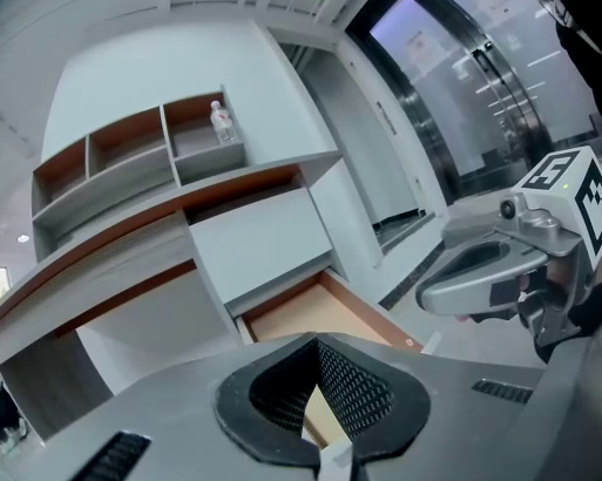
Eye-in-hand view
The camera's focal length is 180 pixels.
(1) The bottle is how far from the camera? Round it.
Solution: 22 inches
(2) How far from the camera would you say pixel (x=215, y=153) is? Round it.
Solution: 22 inches
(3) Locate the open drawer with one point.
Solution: (x=315, y=312)
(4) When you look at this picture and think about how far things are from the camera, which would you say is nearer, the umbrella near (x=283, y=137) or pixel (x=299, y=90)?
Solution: I'd need a view that shows the umbrella, and this one doesn't.
